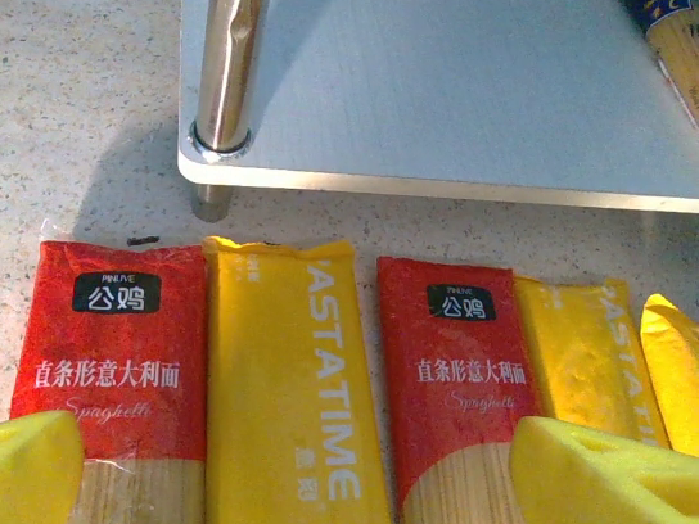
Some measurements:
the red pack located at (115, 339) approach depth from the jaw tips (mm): 115
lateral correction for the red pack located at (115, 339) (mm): 81 left
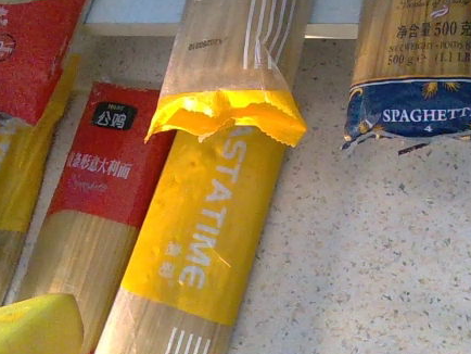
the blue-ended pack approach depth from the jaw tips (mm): 134
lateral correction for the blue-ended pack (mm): 73 right
